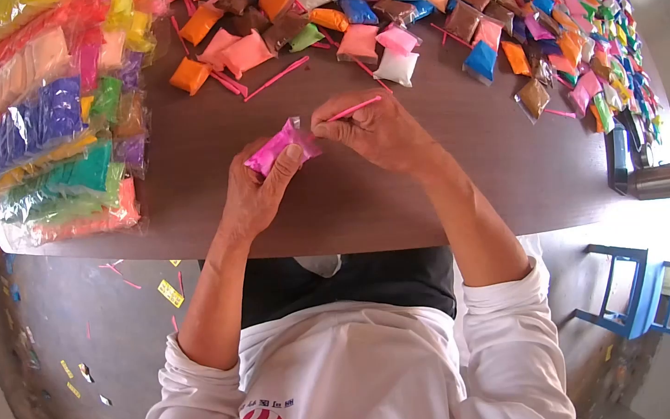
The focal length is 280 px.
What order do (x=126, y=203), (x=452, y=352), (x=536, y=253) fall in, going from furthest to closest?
(x=536, y=253)
(x=452, y=352)
(x=126, y=203)

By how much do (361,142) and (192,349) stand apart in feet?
0.999

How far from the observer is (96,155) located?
228 millimetres

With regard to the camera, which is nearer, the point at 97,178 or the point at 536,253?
the point at 97,178

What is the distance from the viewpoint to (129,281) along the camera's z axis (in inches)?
36.45

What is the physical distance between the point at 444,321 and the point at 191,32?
603 millimetres

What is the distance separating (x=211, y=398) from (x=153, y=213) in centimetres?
25.6

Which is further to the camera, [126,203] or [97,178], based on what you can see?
[126,203]

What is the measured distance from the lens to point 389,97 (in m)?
0.244

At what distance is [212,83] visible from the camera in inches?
13.35

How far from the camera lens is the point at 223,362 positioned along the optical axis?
0.294 meters

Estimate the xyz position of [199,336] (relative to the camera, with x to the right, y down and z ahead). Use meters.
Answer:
(-0.156, 0.150, 0.282)

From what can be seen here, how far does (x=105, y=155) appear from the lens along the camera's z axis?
0.779ft

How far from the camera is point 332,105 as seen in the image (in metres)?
0.253

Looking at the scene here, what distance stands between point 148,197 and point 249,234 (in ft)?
0.590

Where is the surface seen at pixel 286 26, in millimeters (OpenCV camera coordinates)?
(-59, -241, 315)

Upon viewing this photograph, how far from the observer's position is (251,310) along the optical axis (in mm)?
429

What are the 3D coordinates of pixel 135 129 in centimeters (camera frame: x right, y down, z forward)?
(-25.1, -10.4, 28.6)

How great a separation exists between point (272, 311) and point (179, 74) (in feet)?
1.270

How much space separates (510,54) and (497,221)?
30.4 cm

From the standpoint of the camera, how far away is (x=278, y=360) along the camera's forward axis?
0.334m

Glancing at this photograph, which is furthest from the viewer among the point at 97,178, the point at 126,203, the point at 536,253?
the point at 536,253
